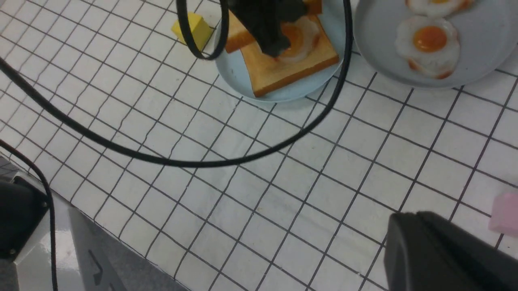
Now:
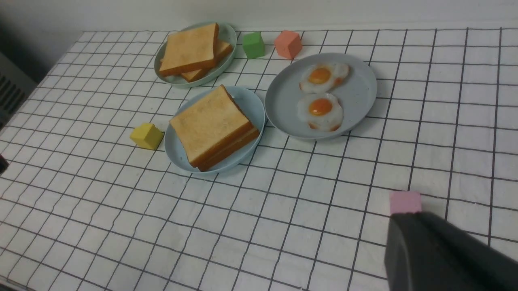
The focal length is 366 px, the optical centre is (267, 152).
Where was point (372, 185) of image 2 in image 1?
[476, 168]
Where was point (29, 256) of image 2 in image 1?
[51, 151]
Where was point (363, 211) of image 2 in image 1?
[456, 201]
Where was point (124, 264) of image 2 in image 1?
[156, 189]
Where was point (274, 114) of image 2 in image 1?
[363, 35]
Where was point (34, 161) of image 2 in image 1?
[55, 32]
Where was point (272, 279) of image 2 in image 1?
[325, 253]
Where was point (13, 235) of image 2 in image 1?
[33, 121]
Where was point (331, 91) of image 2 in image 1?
[449, 18]
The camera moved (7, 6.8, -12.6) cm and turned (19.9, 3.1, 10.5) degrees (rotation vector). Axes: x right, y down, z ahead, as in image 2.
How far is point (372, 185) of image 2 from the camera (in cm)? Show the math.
Same point in image 1: (476, 168)
Lens distortion: small
Without the rotation = (476, 168) rotated by (-19.9, -3.1, -10.5) degrees = (473, 260)
Disparity in x = 473 - 372 = 101 px
Pixels from centre = 473 - 267 = 206 px
Depth = (focal length · move right - pixels from centre · move ahead) / disparity = (366 · 7 - 206 · (-12.6)) / 101 = (2562 - (-2595.6)) / 101 = 5157.6 / 101 = 51.1 cm
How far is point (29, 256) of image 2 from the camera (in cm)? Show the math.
Same point in image 1: (51, 151)
Lens distortion: small
Without the rotation = (51, 151) rotated by (-19.9, -3.1, -10.5) degrees = (20, 333)
Disparity in y = 333 - 256 = 77 px
Pixels from centre = 333 - 152 = 181 px
Depth = (focal length · move down - pixels from centre · move ahead) / disparity = (366 · 6.8 - 181 · (-12.6)) / 77 = (2488.8 - (-2280.6)) / 77 = 4769.4 / 77 = 61.9 cm
